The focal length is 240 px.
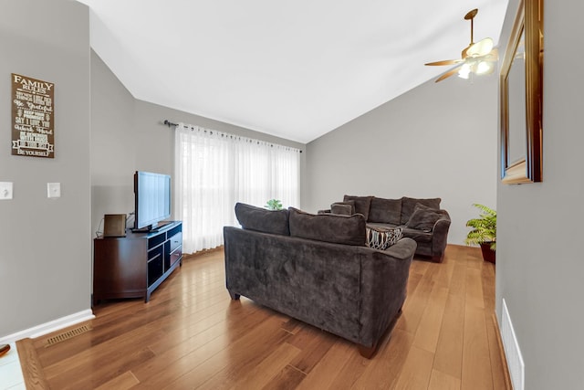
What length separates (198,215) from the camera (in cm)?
401

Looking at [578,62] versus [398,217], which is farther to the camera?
[398,217]

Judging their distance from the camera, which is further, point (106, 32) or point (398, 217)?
point (398, 217)

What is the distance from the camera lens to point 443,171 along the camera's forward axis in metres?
4.83

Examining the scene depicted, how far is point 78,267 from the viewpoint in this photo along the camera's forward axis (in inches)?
81.0

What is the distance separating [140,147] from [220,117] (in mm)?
1435

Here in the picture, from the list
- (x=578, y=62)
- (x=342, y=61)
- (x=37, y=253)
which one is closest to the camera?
(x=578, y=62)

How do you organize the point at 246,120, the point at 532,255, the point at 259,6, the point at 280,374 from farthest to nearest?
the point at 246,120 > the point at 259,6 > the point at 280,374 > the point at 532,255

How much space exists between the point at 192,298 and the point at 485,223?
430 centimetres

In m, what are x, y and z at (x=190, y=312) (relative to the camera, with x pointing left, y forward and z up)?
(0.94, 2.21, -1.08)

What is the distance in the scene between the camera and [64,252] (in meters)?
1.98

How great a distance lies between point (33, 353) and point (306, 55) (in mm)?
3809

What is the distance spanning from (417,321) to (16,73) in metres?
3.67

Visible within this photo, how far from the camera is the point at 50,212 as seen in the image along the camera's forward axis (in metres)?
1.91

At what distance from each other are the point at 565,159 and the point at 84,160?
9.66ft

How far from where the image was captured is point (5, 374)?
1474mm

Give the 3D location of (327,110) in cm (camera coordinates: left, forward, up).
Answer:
(-73, 502, 175)

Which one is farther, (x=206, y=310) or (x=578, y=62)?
(x=206, y=310)

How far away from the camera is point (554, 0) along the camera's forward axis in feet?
2.55

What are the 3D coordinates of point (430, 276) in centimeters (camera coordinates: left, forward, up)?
(-180, 312, -106)

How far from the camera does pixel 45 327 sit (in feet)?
6.14

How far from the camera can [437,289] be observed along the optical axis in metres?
2.71

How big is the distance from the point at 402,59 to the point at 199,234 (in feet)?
14.3
